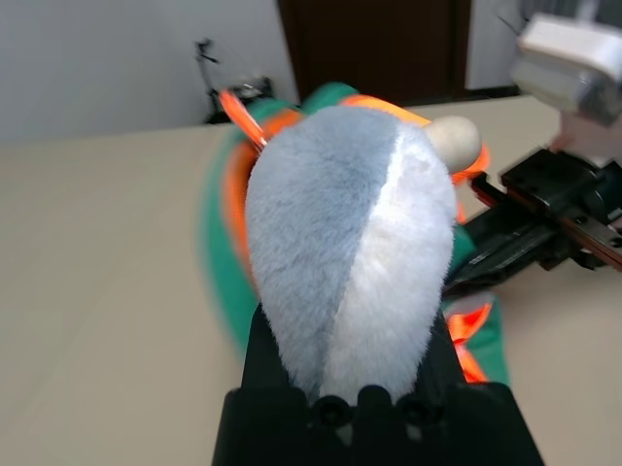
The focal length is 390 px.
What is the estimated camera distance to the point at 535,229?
9.05 inches

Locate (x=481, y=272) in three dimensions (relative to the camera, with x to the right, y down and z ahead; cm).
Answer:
(9.9, 2.1, 22.5)

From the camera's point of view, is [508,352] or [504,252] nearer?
[504,252]

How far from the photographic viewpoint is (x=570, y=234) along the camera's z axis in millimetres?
222

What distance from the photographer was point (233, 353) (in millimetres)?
387

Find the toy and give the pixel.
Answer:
(350, 233)

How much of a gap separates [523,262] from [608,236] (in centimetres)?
4.4

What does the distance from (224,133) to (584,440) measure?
0.713m

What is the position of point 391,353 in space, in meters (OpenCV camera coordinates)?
(0.016, 0.024, 0.078)

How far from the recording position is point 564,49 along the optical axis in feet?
0.550

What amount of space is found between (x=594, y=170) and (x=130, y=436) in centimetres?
41.3

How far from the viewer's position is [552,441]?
28.8 cm

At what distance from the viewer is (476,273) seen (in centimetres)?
22.6

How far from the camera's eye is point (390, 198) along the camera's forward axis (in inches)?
3.44

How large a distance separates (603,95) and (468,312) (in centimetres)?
13.9

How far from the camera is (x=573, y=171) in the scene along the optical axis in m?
0.231
